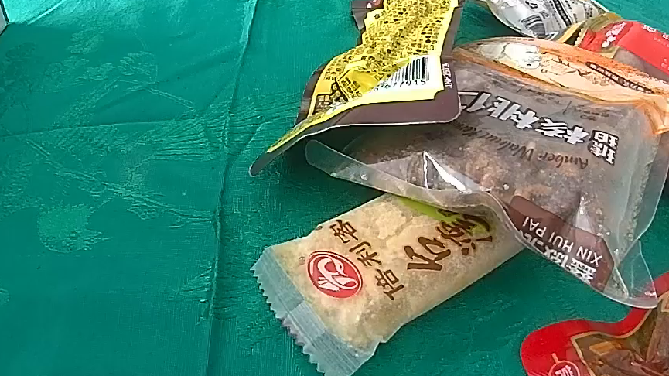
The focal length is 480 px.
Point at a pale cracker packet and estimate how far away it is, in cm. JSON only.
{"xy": [383, 276], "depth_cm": 12.0}
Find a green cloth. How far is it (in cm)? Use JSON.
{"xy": [121, 187], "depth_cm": 15.7}
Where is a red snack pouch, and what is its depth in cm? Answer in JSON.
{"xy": [662, 373], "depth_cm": 10.4}
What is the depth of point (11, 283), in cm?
13.4
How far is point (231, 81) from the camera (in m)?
0.193
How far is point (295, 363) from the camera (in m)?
0.120
